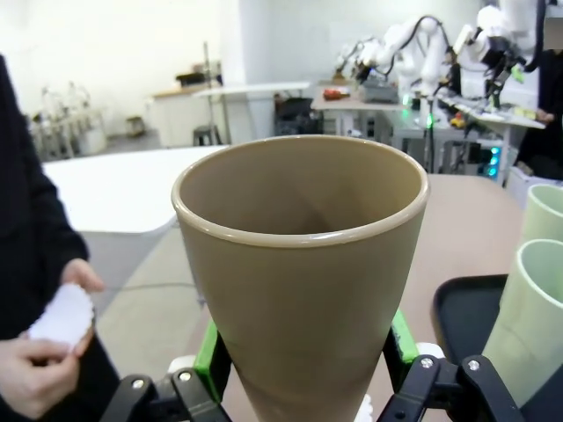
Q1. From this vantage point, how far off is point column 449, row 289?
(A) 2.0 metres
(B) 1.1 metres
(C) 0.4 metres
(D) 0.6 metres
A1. C

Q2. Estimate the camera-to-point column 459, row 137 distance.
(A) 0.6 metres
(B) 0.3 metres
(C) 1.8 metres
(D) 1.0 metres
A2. C

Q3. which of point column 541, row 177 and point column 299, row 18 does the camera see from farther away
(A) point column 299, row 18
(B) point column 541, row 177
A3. A

